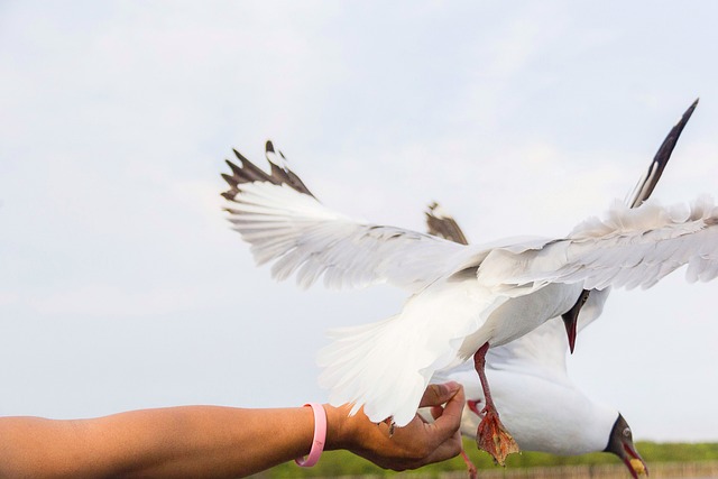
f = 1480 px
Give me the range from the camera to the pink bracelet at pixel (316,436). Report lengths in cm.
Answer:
around 136.0 centimetres
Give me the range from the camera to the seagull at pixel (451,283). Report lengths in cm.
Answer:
around 149.7 centimetres
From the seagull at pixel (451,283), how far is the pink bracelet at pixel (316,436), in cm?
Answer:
around 23.5 centimetres
